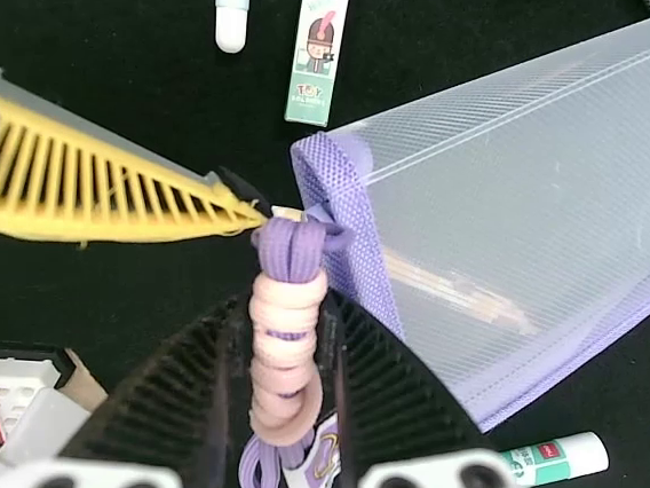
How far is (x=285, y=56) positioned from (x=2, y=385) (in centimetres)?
18.3

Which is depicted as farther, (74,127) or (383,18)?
(383,18)

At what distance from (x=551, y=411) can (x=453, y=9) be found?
0.691 ft

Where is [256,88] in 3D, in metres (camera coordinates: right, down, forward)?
(-0.028, -0.063, 0.211)

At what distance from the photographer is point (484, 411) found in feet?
0.90

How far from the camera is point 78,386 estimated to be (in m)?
0.24

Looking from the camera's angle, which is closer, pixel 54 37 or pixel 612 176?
pixel 54 37

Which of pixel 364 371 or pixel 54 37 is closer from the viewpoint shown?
pixel 364 371

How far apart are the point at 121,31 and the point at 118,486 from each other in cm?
17.6

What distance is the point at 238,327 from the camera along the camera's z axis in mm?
117

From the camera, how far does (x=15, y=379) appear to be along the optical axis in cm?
22.2

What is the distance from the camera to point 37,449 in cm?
20.5

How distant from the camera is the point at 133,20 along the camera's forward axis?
7.72 inches

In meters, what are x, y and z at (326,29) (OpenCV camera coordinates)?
(0.001, -0.081, 0.195)

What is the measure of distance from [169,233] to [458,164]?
0.15 metres

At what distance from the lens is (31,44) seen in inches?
7.65

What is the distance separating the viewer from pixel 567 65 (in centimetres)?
22.7

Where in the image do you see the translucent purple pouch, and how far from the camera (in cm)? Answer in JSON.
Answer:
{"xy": [502, 202], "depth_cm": 24.2}

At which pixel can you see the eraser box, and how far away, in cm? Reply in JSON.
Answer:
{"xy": [320, 52], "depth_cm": 19.7}
